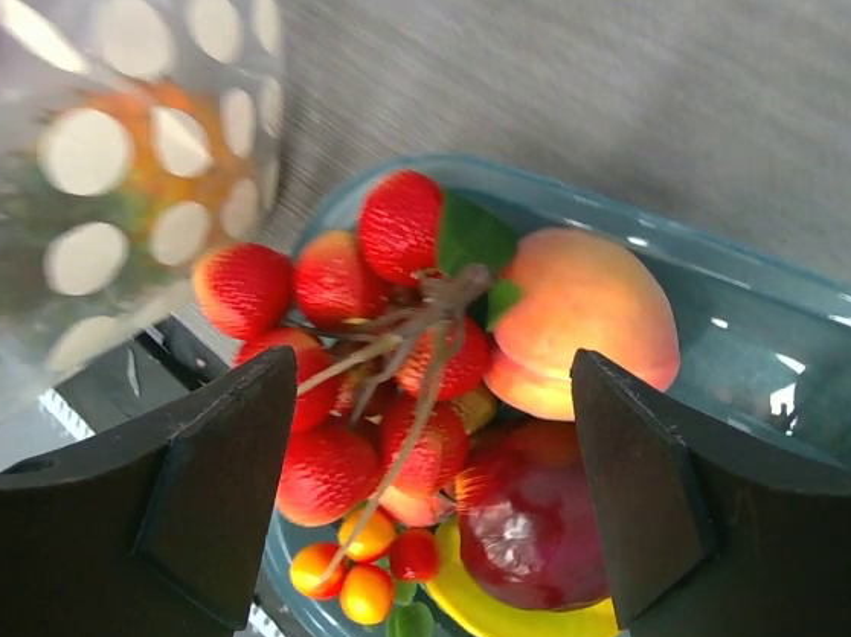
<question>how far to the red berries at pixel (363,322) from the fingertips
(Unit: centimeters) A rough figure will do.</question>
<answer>about 6 cm</answer>
